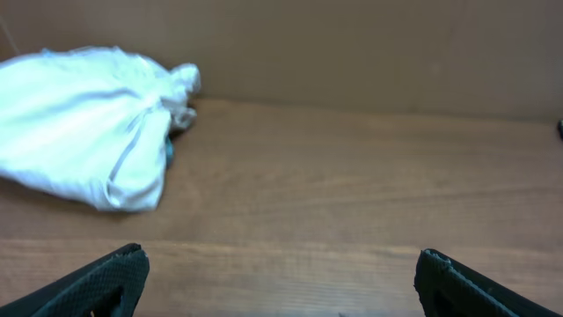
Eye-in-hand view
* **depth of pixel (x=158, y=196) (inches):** 12.6
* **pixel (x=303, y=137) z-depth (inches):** 19.4
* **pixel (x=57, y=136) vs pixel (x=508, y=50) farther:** pixel (x=508, y=50)
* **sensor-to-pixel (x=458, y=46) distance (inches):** 21.6
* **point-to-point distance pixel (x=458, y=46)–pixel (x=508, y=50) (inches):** 4.1
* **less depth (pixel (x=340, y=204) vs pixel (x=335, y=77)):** pixel (x=340, y=204)
